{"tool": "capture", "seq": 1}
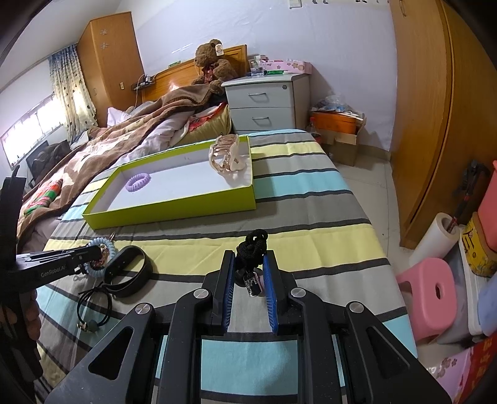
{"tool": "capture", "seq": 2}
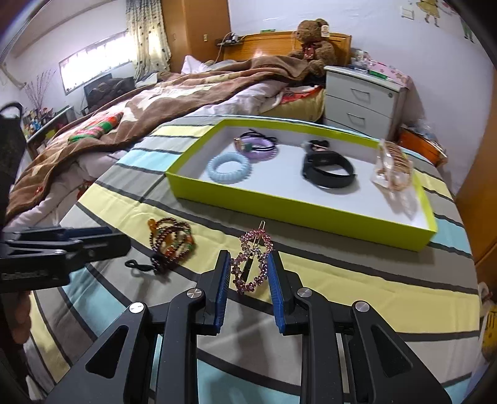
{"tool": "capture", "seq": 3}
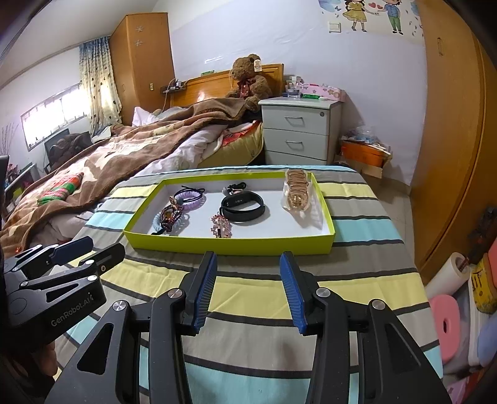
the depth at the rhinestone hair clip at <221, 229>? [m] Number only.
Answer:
0.26
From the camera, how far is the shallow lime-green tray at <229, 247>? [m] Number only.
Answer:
0.22
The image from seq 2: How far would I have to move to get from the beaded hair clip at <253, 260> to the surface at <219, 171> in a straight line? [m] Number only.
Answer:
0.13
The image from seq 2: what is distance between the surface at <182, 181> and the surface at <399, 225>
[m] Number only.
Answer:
0.20
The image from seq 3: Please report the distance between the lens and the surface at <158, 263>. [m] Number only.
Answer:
0.22
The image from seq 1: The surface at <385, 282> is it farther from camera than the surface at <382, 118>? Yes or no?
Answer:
No
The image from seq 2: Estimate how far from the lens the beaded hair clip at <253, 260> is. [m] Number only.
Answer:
0.13
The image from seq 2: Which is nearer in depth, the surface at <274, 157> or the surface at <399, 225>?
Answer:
surface at <399, 225>
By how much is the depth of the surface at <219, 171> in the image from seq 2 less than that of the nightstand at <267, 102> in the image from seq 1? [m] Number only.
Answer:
0.65
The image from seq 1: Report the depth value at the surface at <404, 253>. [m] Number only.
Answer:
0.60
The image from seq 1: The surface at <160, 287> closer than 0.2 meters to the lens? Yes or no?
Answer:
Yes
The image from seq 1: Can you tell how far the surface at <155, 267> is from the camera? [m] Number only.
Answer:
0.18
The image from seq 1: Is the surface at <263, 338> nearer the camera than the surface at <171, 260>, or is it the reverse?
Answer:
surface at <263, 338>
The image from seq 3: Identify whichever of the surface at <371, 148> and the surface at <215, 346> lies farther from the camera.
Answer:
surface at <371, 148>
